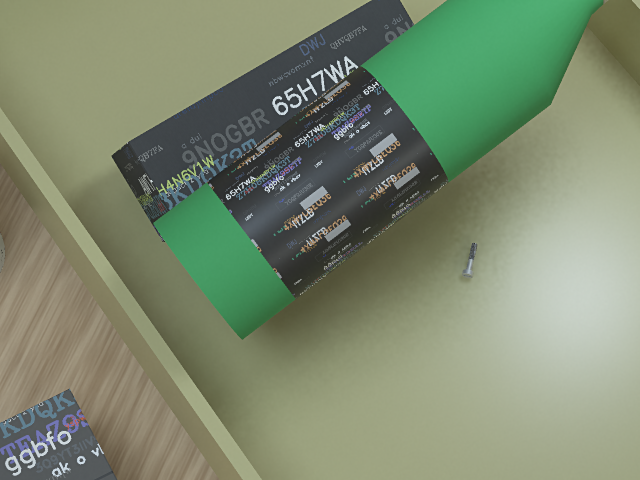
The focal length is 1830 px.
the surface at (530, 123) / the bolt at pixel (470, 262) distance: 0.12m
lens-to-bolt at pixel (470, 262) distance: 1.19m
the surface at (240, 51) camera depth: 1.26m
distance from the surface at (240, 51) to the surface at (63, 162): 0.15m
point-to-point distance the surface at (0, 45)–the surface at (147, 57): 0.10m
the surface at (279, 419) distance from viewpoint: 1.14m
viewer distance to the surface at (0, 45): 1.26m
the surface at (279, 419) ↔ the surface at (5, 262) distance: 0.21m
